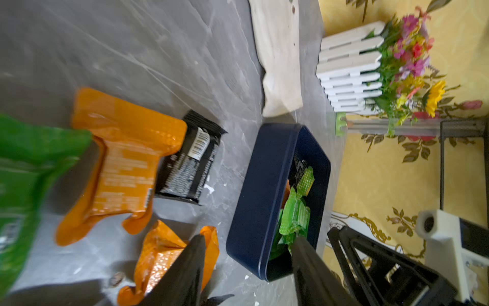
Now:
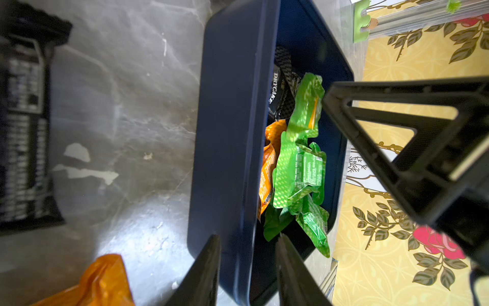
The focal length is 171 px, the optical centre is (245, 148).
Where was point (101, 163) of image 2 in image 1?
[211, 183]
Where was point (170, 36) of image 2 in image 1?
[245, 131]
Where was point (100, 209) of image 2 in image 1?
[204, 205]
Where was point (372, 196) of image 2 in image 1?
hidden
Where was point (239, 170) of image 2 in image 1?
[270, 199]
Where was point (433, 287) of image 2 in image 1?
out of view
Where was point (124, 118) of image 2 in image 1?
[222, 165]
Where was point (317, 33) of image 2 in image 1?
[310, 140]
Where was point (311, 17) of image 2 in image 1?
[308, 134]
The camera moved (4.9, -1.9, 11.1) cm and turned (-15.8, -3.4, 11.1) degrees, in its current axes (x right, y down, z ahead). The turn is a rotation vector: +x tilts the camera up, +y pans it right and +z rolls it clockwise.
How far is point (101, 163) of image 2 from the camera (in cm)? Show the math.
Match in image 1: (211, 183)
Lens distortion: small
Without the rotation = (211, 183) rotated by (15.8, 3.4, -11.1) degrees = (225, 140)
Shift in x = 225 - 101 = 124 px
Pixels from centre = 225 - 245 = -20 px
Depth = (focal length × move right - pixels from centre × move ahead) / shift = (171 × 4.9 - (-20) × 11.1) / 124 = (837.9 - (-222)) / 124 = 1059.9 / 124 = 8.5 cm
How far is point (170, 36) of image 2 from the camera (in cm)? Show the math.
Match in image 1: (245, 131)
Lens distortion: small, but non-square pixels can throw off triangulation
Depth ≈ 10.4 cm
